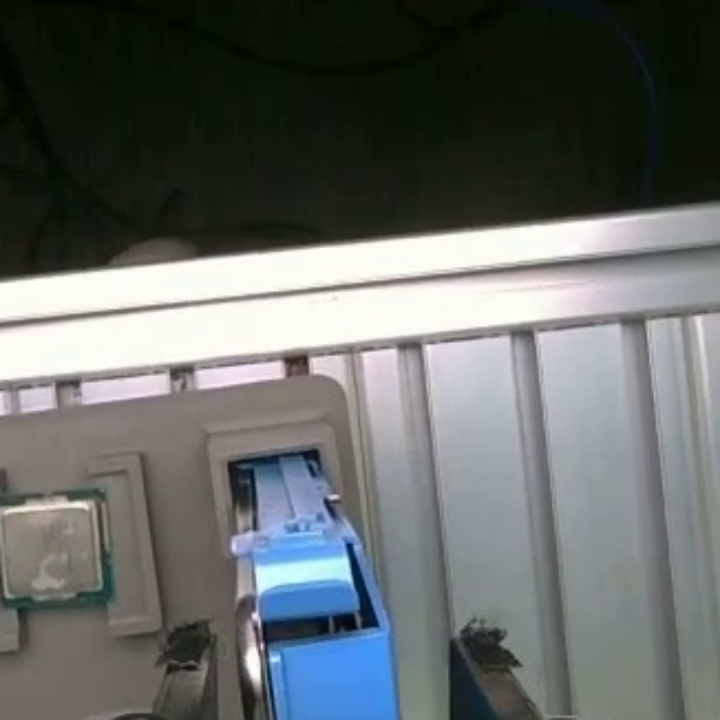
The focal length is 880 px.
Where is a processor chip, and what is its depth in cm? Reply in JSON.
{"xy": [49, 535], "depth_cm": 28.1}
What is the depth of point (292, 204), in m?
1.112
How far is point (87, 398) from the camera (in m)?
0.299
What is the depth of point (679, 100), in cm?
112.2
